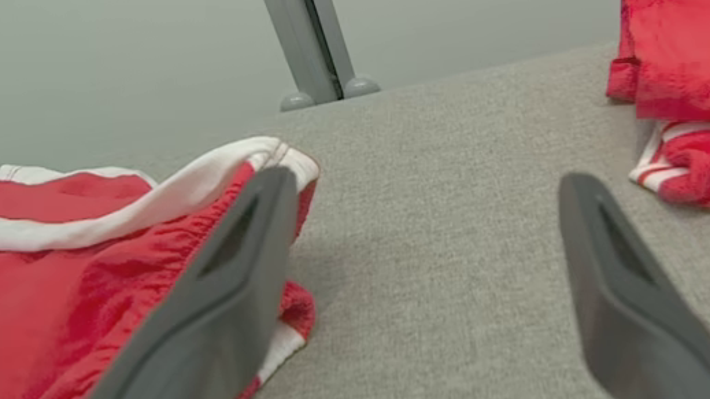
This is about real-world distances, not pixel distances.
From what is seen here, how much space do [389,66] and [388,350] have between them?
509 millimetres

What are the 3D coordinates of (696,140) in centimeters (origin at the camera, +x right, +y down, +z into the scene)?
(13.0, -2.2, 24.2)

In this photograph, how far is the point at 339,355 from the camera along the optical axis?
22.8 centimetres

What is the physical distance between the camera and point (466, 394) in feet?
0.664

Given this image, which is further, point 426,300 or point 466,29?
point 466,29

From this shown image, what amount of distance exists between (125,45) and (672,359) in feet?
2.322

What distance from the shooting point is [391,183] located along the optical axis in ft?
1.005

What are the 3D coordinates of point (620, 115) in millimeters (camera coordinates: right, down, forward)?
(123, -39, 300)

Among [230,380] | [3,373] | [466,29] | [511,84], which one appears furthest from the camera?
[466,29]

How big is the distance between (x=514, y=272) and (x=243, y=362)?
0.165 metres

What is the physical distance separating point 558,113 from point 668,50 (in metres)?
0.064

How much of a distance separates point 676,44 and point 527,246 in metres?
0.115

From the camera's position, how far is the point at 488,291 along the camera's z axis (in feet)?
0.762

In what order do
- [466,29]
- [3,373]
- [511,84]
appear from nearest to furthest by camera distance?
[3,373]
[511,84]
[466,29]

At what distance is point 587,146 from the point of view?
11.30 inches

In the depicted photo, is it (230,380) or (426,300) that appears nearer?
(230,380)

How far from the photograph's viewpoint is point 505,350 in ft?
0.690

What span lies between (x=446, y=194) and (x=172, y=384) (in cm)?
22.2

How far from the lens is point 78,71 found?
0.728 metres

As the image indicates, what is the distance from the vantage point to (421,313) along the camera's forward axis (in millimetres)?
233

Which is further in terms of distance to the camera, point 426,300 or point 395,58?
point 395,58

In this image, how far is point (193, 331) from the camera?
3.10 inches

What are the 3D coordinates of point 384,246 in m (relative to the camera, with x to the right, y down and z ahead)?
(0.012, 0.018, 0.269)
